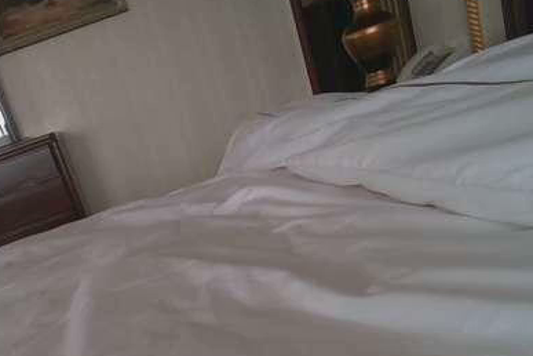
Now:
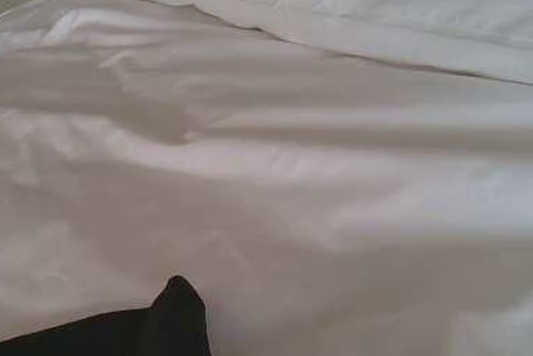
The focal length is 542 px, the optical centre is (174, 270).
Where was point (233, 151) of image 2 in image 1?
[421, 304]
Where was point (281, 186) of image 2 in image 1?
[478, 341]
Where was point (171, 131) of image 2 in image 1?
[352, 285]
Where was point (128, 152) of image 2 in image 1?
[307, 302]
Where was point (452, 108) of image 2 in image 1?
out of view
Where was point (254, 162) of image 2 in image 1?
[445, 316]
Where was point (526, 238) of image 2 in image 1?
out of view
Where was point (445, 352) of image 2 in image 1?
out of view
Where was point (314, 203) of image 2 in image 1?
out of view
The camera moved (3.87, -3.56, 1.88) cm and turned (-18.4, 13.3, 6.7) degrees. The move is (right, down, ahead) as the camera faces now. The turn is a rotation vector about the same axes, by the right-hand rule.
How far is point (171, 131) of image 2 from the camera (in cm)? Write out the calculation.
In image 1: (352, 285)
Lens distortion: small
With the camera's turn undone = (352, 285) rotated by (18.4, -13.3, -6.7) degrees = (215, 95)
Shift in x = 215 - 171 = 44 px
Pixels from centre = 215 - 174 = 41 px
Depth = (focal length * move right - pixels from centre * move ahead) / shift = (542 * 3.87 - 41 * 1.88) / 44 = (2097.54 - 77.08) / 44 = 2020.46 / 44 = 45.9 cm
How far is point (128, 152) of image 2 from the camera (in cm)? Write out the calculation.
In image 1: (307, 302)
Lens distortion: small
With the camera's turn undone = (307, 302) rotated by (18.4, -13.3, -6.7) degrees = (173, 117)
Shift in x = 173 - 128 = 45 px
Pixels from centre = 173 - 174 = -1 px
Depth = (focal length * move right - pixels from centre * move ahead) / shift = (542 * 3.87 - (-1) * 1.88) / 45 = (2097.54 - (-1.88)) / 45 = 2099.42 / 45 = 46.7 cm
